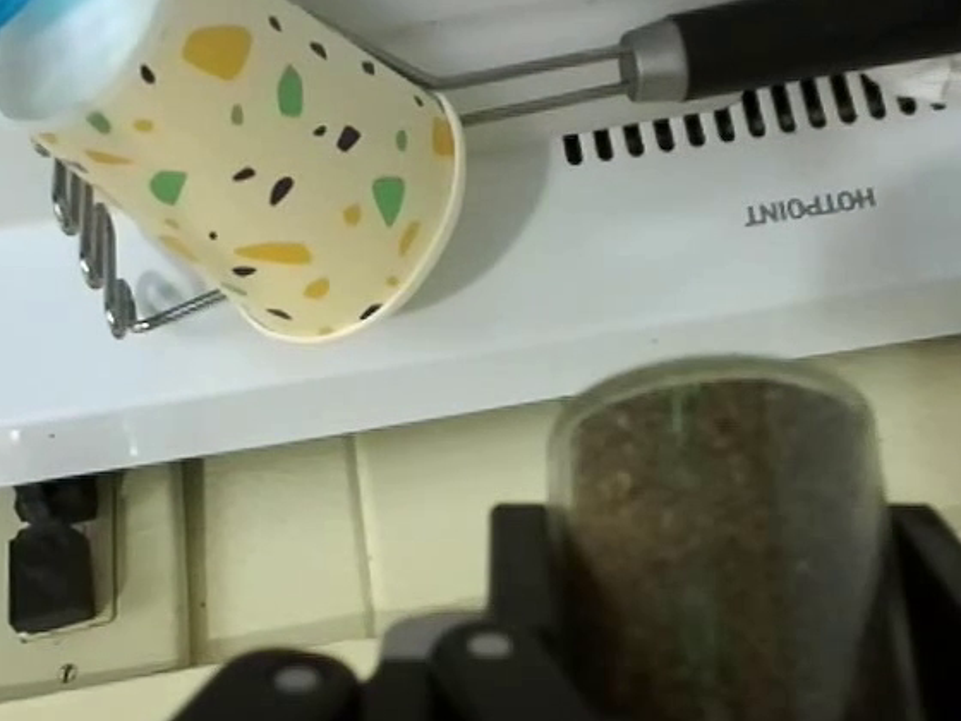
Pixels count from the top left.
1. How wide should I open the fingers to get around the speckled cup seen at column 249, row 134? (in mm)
About 70 mm across.
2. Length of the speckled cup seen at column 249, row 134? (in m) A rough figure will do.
I'd say 0.12 m.
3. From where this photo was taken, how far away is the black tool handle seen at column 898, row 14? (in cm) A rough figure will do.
39 cm or so.
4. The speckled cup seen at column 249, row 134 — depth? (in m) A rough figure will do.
Maybe 0.31 m.
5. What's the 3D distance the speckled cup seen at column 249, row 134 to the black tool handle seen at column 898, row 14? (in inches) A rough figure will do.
It's about 8 in.
